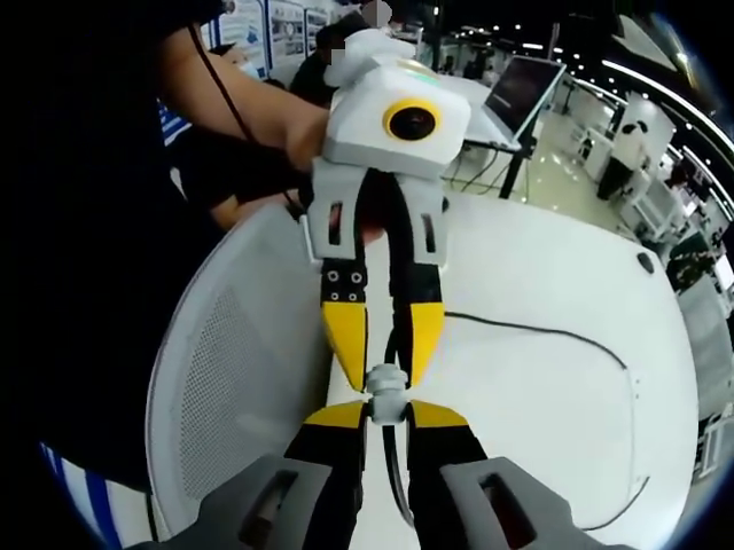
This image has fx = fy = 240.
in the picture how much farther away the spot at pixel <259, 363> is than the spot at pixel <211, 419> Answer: 7.2 centimeters
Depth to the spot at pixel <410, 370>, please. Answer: 12.2 centimeters
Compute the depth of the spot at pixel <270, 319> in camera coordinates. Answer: 26.7 centimeters
